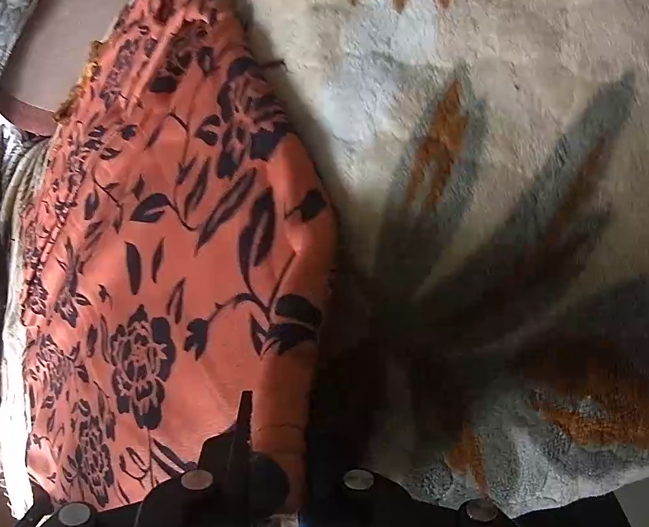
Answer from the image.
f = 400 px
1. Looking at this photo, is the spot at x=451, y=296 or the spot at x=152, y=334 farther from where the picture was taken?
The spot at x=152, y=334
2. Depth check: which is nearer the camera, the spot at x=589, y=114 or the spot at x=5, y=309?
The spot at x=589, y=114
3. the spot at x=150, y=216 vs the spot at x=525, y=112, which is further away
The spot at x=150, y=216
4. I want to know how far the spot at x=504, y=362 is from the camera. Report lengths in centimetres. No need to be exact. Spell it out.
Nine centimetres
5. how far away is the spot at x=5, y=309 from the spot at x=451, y=296
Report lengths in centimetres. No need to be exact. Spell it out.
Eighty-seven centimetres
